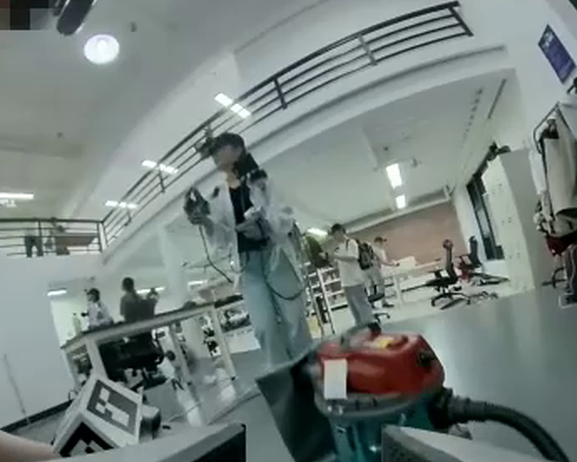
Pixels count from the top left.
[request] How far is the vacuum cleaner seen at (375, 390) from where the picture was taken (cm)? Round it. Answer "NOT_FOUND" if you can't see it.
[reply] Approximately 41 centimeters
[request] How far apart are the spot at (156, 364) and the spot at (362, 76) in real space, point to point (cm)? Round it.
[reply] Approximately 420 centimeters
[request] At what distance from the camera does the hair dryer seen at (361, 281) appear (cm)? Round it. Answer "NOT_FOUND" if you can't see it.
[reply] NOT_FOUND
